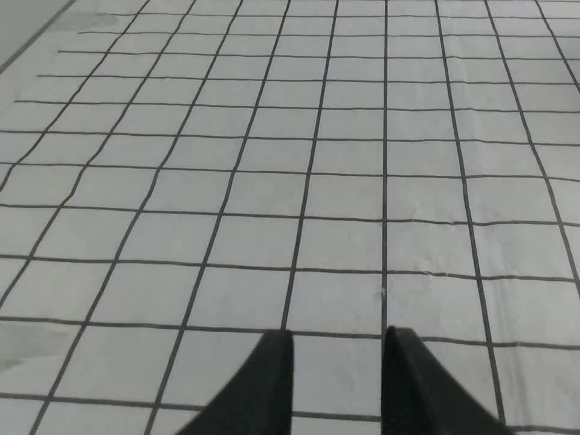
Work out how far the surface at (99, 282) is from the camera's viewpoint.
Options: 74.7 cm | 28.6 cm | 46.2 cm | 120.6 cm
28.6 cm
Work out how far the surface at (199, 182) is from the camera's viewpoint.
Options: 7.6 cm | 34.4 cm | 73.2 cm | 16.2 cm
34.4 cm
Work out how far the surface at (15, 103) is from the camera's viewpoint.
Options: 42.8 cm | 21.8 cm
42.8 cm
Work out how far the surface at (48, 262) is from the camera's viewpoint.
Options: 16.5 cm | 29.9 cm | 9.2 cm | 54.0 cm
29.9 cm
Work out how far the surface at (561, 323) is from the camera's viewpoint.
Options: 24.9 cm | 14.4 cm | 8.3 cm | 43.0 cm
24.9 cm
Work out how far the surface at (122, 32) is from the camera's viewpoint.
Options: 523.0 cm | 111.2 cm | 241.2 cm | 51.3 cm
51.3 cm
